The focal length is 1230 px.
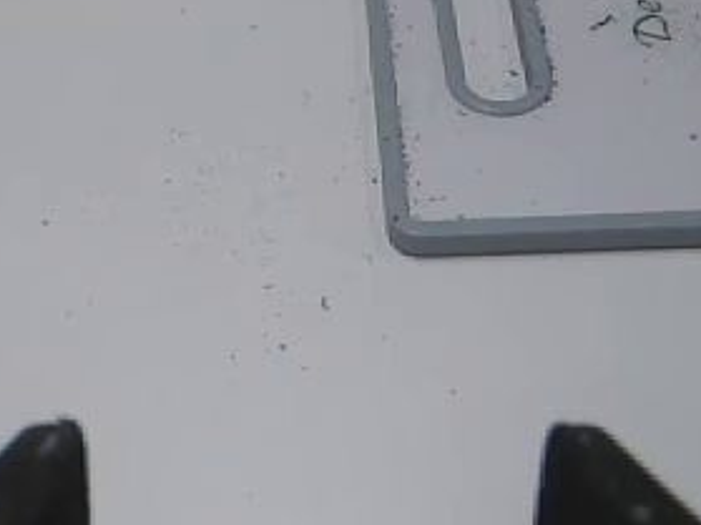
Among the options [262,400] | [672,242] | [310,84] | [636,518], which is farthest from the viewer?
[310,84]

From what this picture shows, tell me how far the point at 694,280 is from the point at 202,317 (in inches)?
6.55

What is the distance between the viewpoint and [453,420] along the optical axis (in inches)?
15.40

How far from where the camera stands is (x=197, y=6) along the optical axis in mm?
509

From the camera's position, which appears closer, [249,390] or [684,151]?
[249,390]

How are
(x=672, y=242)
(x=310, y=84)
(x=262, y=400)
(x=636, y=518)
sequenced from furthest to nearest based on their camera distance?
1. (x=310, y=84)
2. (x=672, y=242)
3. (x=262, y=400)
4. (x=636, y=518)

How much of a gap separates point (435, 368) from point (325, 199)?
3.14 inches

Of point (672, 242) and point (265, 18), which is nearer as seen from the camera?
point (672, 242)

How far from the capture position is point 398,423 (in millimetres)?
391

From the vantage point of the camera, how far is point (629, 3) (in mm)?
501

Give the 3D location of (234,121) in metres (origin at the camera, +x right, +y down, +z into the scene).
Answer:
(-0.044, -0.054, 0.469)

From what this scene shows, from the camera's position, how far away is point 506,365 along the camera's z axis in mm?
403

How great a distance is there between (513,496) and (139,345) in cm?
12.9

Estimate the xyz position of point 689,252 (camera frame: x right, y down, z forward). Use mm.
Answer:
(116, -4, 431)

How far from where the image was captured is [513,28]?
49.6 centimetres

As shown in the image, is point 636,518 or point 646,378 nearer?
point 636,518

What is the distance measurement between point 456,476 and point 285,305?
0.270 feet

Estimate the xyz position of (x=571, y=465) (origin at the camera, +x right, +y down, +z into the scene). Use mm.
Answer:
(19, 17, 109)

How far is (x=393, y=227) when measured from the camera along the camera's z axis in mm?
433

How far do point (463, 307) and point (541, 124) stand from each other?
87mm

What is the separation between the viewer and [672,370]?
0.403 meters

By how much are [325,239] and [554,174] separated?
0.086 meters

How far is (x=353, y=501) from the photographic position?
37.5 cm
